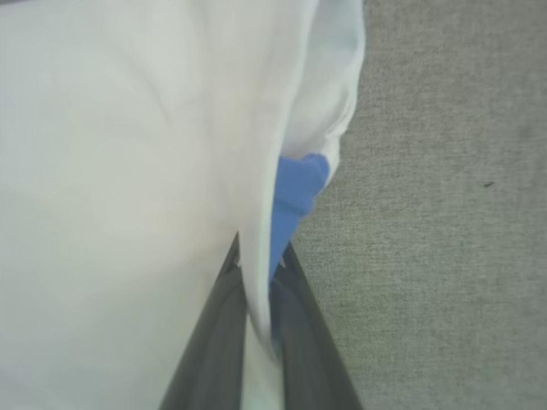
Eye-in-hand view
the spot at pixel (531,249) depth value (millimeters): 106
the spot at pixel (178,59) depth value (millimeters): 99
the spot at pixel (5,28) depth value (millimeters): 92
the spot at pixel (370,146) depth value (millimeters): 101
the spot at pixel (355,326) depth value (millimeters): 109
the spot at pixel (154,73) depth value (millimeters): 99
